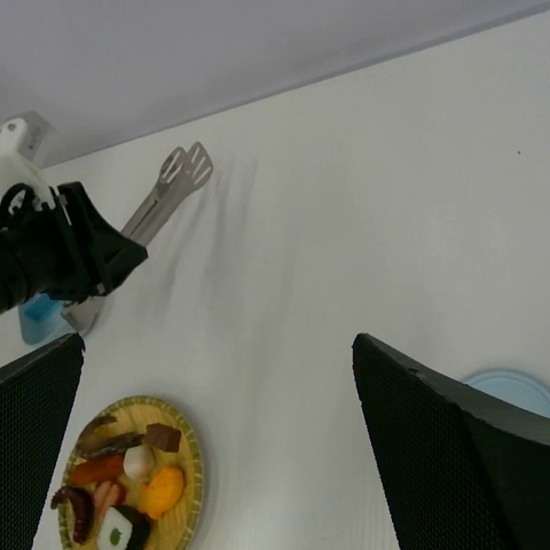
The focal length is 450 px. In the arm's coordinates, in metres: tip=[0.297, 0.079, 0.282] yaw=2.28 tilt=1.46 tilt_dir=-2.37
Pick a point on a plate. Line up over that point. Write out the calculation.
Plate: pixel (186, 441)
Where the gripper would land: (388, 467)
Offset right in the image: about -0.179 m
Offset up in the image: about 0.037 m
Image right, in the arm's axes = (cos(yaw), sin(yaw)) = (cos(2.28), sin(2.28)) = (-0.651, 0.759)
Image up, in the arm's axes = (-sin(yaw), cos(yaw)) = (-0.759, -0.651)
Move = offset right * image right + offset up * image up = -0.179 * (-0.651, 0.759) + 0.037 * (-0.759, -0.651) = (0.088, -0.160) m
New position = tip + move = (0.297, 0.079) + (0.088, -0.160) = (0.385, -0.081) m
Distance to move = sqrt(0.088^2 + (-0.160)^2) = 0.183 m
Already lined up (within 0.02 m)? 0.183 >= 0.02, so no
